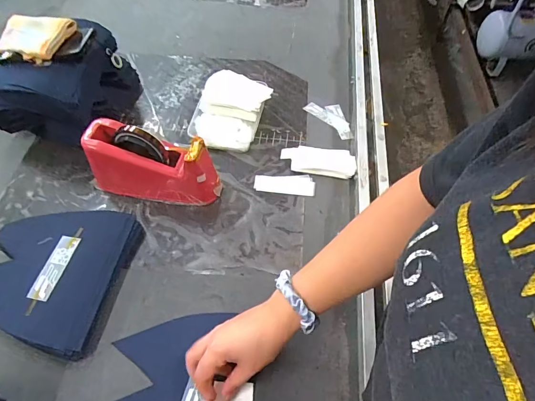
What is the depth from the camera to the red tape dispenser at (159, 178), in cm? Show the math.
Edge pixels: (83, 150), (220, 179)
True size parallel to the image plane ≈ 22.1 cm
Size in pixels = √((220 - 83)² + (179 - 150)²) = 140 px
Focal length ≈ 370 px
Distance = focal length × true size / size in pixels = 370 × 22.1 / 140 = 58.4 cm
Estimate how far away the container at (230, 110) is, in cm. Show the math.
Edge pixels: (243, 75), (212, 148)
True size parallel to the image plane ≈ 15.2 cm
Size in pixels = √((243 - 212)² + (148 - 75)²) = 79 px
Distance = focal length × true size / size in pixels = 370 × 15.2 / 79 = 71.2 cm
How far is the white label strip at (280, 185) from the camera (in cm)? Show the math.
Edge pixels: (253, 185), (315, 185)
True size parallel to the image plane ≈ 10.5 cm
Size in pixels = 315 - 253 = 62 px
Distance = focal length × true size / size in pixels = 370 × 10.5 / 62 = 62.7 cm
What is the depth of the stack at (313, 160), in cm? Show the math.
Edge pixels: (280, 155), (356, 166)
True size parallel to the image plane ≈ 13.7 cm
Size in pixels = √((356 - 280)² + (166 - 155)²) = 77 px
Distance = focal length × true size / size in pixels = 370 × 13.7 / 77 = 65.8 cm
